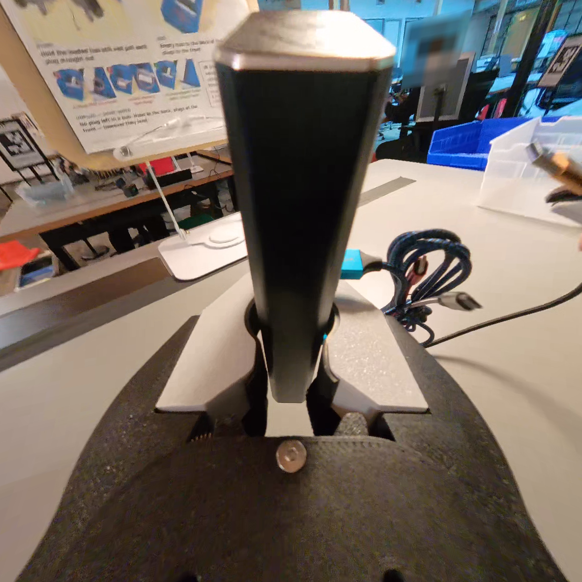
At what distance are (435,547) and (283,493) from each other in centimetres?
2.6

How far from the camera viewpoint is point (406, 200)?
19.51 inches

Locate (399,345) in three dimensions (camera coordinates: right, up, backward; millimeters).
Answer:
(36, -18, -81)

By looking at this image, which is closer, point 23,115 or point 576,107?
point 576,107

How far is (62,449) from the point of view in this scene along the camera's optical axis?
0.651ft

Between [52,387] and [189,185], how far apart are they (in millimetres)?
1430

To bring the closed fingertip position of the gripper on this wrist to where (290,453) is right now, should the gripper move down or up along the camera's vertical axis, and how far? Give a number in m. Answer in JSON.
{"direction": "down", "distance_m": 0.051}

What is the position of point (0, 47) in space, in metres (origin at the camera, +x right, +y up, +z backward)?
(-0.318, 0.267, -0.267)

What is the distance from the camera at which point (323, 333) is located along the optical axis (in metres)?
0.090

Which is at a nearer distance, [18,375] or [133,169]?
[18,375]

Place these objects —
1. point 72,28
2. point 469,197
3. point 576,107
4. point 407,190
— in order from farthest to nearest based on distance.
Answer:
point 576,107
point 407,190
point 469,197
point 72,28

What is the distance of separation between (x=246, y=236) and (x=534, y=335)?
0.302m

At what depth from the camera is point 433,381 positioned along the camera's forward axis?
0.070 metres

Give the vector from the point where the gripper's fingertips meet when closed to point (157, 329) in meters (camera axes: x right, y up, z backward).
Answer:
(-0.160, -0.061, -0.141)

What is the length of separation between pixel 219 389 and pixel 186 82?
1.489ft

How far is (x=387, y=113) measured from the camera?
6.930 feet

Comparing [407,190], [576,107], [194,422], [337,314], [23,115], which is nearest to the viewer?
[194,422]

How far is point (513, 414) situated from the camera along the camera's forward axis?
0.183 meters

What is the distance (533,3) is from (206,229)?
281.60 inches

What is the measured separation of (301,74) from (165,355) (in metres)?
0.079

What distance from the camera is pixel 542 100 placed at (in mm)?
2908

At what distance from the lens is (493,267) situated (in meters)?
0.310

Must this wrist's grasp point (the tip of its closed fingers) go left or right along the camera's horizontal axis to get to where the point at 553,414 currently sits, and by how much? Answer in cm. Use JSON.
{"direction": "right", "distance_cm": 19.3}

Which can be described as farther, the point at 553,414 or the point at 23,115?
the point at 23,115

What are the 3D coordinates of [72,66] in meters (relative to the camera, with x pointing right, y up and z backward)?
(-0.263, 0.271, -0.294)

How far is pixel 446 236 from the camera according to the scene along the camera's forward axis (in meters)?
0.102

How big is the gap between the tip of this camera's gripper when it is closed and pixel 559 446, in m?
0.218
